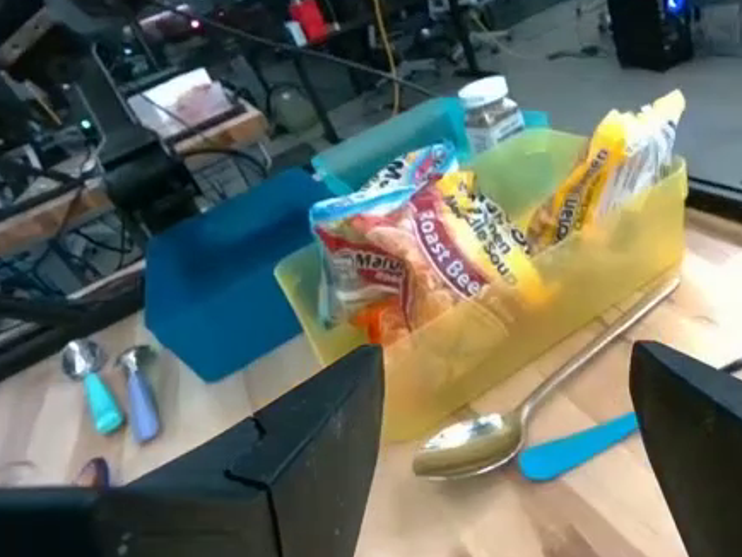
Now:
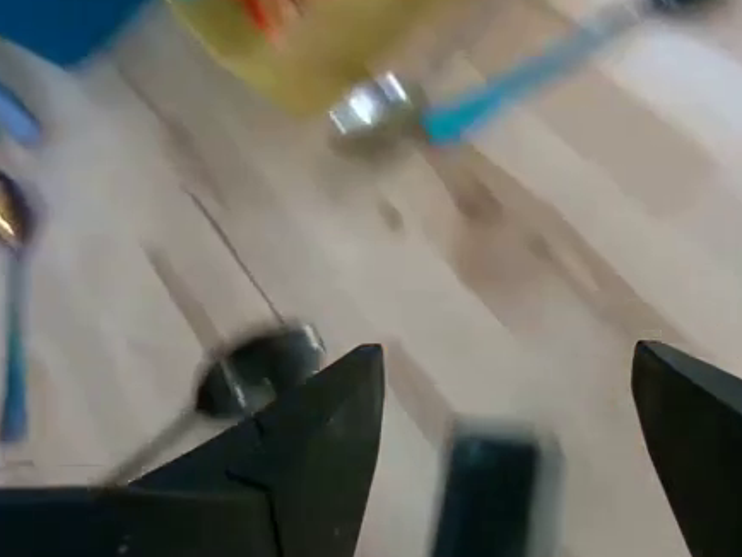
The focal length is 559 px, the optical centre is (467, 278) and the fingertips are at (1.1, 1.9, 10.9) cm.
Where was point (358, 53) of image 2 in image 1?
[463, 388]
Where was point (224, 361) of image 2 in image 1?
out of view
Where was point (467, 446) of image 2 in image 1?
out of view
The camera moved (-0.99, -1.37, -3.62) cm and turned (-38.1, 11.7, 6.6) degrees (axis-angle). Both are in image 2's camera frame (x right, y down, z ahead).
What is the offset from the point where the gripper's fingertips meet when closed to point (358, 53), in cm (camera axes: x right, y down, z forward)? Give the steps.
In image 1: (463, 388)
Lens distortion: small
Without the rotation = (463, 388) rotated by (38.1, -11.7, -6.6) degrees = (327, -2)
Parallax in y = -2 - 53 = -55 px
Pixels from centre = -2 - 278 = -280 px
Depth = (focal length × move down - pixels from centre × move ahead) / parallax = (559 × (-1.37) - (-280) × (-3.62)) / (-55) = (-765.83 - 1013.6) / (-55) = -1779.43 / (-55) = 32.4 cm
Right of the camera = (x - centre x) × depth / focal length = (358 - 467) × 32.4 / 559 = -6.3 cm
Down from the camera = (y - centre y) × depth / focal length = (53 - 278) × 32.4 / 559 = -13.0 cm
Offset = (right, down, depth) - fingertips = (-6.3, -13.0, 32.4) - (1.1, 1.9, 10.9) = (-7.4, -14.9, 21.5) cm
Between the fingers? no
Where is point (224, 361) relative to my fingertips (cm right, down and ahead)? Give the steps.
In image 1: out of view, so can't triangulate
Depth ≈ 29.2 cm
Right of the camera = (x - centre x) × depth / focal length = (224 - 467) × 29.2 / 559 = -12.7 cm
Down from the camera = (y - centre y) × depth / focal length = (361 - 278) × 29.2 / 559 = 4.3 cm
Offset = (right, down, depth) - fingertips = (-12.7, 4.3, 29.2) - (1.1, 1.9, 10.9) = (-13.8, 2.4, 18.3) cm
Between the fingers? no
